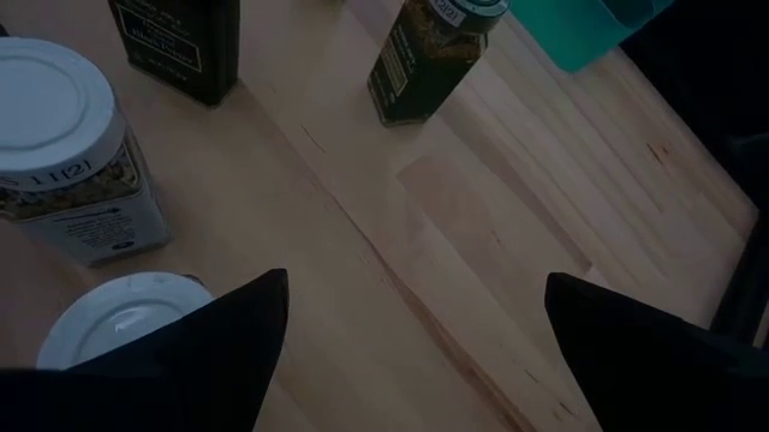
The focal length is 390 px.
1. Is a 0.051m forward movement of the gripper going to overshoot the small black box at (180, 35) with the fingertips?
Nope
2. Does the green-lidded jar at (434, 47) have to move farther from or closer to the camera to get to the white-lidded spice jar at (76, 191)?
Closer
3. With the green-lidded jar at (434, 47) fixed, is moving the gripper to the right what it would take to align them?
Yep
